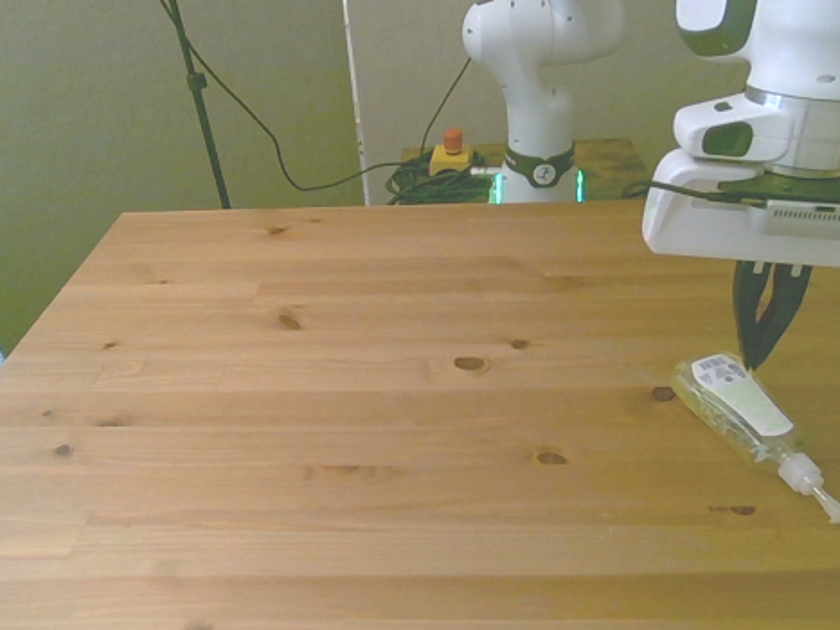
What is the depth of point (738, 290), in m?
0.553
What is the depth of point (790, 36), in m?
0.452
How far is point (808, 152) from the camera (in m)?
0.463
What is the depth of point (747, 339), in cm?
55.3
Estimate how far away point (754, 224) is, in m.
0.511
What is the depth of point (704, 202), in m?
0.511
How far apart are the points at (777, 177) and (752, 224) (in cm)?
3.9
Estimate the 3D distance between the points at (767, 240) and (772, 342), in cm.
8.9
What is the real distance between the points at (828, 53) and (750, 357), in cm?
23.6
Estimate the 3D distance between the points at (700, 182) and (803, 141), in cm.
7.1
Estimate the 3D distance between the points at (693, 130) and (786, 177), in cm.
7.2
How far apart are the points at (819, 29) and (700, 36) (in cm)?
9.6
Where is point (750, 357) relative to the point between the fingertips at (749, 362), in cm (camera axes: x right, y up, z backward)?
-0.5, 0.6, 1.4
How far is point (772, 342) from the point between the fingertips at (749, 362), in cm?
3.0
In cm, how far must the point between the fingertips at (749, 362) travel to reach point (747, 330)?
3.8
